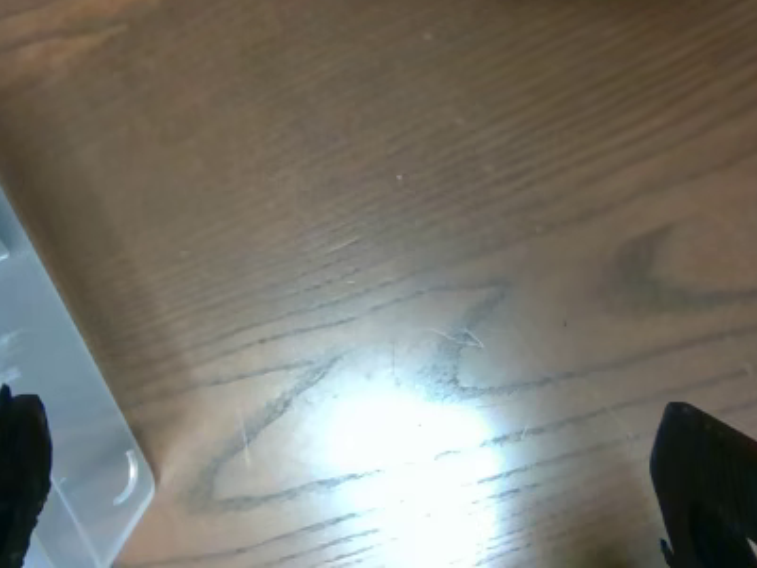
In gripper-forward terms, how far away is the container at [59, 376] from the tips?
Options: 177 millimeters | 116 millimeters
177 millimeters
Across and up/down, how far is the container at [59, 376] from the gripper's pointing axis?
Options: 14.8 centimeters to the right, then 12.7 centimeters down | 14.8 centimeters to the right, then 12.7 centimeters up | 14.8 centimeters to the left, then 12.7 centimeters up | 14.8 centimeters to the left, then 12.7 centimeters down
14.8 centimeters to the left, then 12.7 centimeters down
